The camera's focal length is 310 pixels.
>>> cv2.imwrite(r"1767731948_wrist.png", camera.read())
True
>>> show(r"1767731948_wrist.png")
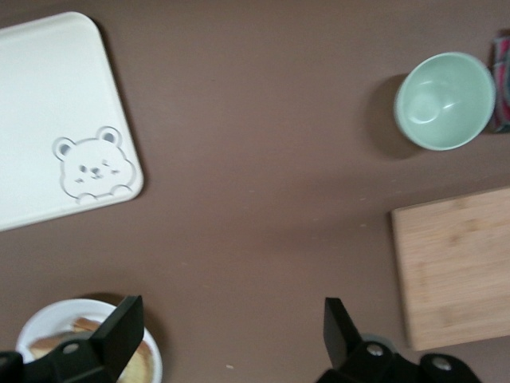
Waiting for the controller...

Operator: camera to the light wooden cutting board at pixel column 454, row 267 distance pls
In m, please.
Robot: roughly 0.47 m
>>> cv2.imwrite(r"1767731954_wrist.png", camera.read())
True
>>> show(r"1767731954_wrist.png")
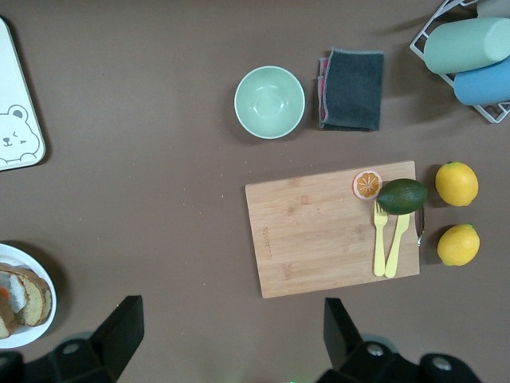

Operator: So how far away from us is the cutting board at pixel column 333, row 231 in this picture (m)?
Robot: roughly 0.61 m
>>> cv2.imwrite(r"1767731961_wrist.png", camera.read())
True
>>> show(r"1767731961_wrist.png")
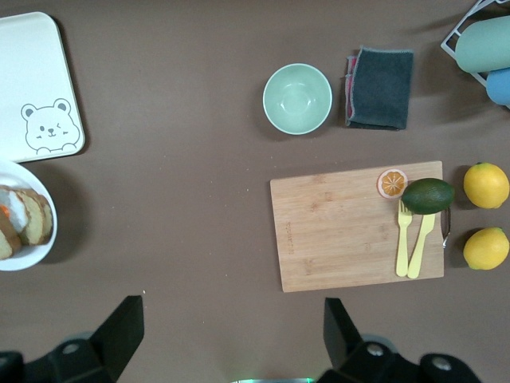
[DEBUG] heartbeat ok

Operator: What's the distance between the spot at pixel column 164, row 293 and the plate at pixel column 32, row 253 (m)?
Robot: roughly 0.27 m
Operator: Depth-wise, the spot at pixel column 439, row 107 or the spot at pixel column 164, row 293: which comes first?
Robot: the spot at pixel column 439, row 107
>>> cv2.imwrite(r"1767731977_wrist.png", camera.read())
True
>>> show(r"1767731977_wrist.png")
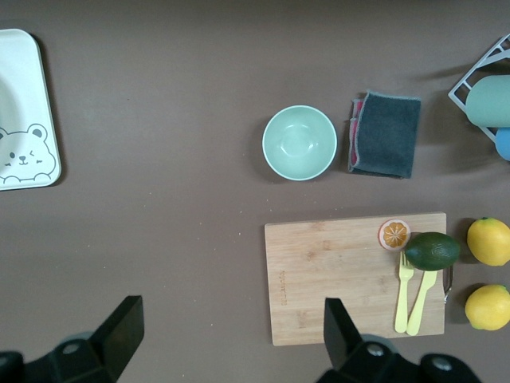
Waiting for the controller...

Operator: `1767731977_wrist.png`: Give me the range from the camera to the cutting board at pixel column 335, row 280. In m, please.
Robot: roughly 0.57 m
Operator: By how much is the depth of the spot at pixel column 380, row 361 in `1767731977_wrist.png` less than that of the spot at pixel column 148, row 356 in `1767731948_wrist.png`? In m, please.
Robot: 0.38 m
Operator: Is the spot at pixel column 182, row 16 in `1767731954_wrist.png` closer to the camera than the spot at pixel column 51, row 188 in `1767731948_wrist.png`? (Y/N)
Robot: N
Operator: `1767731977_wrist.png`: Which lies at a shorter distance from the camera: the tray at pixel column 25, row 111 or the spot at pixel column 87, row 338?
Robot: the spot at pixel column 87, row 338
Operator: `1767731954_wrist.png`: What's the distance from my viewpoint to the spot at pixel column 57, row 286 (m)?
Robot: roughly 0.63 m
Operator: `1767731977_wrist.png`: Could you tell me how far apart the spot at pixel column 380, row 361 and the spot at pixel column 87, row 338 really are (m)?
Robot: roughly 0.10 m
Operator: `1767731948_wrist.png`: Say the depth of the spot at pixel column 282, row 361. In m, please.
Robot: roughly 0.52 m
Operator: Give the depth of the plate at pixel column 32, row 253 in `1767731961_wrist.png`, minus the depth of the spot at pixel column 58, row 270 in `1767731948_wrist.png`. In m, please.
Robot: 0.12 m
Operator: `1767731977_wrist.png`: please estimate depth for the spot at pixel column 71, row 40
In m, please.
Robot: roughly 0.53 m
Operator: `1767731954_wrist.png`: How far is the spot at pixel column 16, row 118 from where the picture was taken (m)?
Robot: roughly 0.56 m
